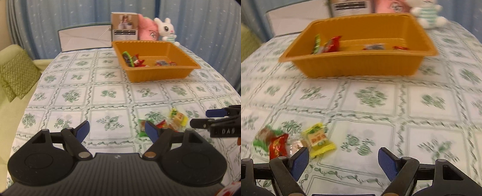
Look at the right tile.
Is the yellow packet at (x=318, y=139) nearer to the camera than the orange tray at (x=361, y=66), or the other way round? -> yellow packet
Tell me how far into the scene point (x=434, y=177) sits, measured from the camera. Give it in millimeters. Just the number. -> 67
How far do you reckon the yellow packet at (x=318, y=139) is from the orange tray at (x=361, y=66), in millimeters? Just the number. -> 146
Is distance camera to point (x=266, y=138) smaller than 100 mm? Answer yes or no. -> No.
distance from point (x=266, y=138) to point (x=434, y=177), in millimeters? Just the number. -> 208
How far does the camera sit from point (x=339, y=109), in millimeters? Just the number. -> 240
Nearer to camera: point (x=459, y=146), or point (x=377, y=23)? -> point (x=459, y=146)
